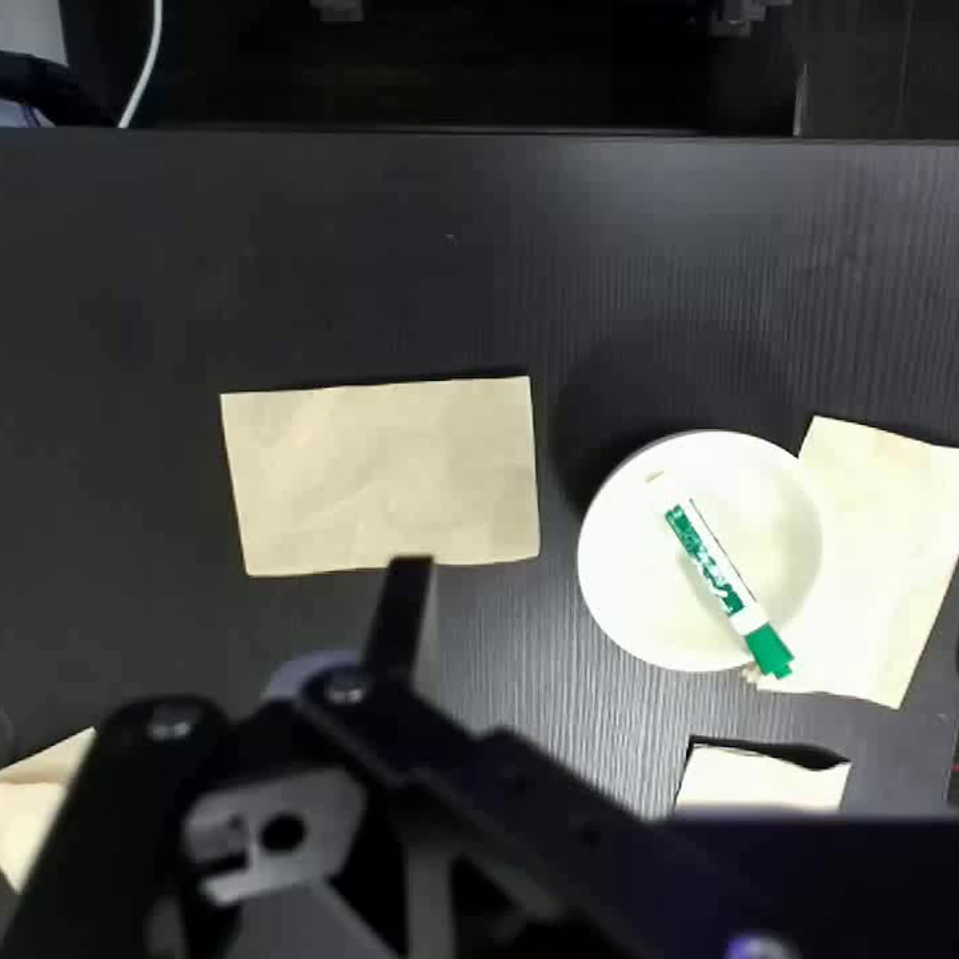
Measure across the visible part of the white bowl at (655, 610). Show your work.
Real size: about 13.0 cm
Edges: (577, 550), (822, 550)
Apparent size = 822 - 577 = 245 px
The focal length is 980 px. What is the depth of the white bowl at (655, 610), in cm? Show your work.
Distance = focal length * real size / apparent size = 980 * 13.0 / 245 = 52.0 cm
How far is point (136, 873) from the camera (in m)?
0.086
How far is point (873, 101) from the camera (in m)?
1.350
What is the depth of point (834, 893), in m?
0.086
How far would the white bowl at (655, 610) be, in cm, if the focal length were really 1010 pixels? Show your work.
Distance = focal length * real size / apparent size = 1010 * 13.0 / 245 = 53.6 cm
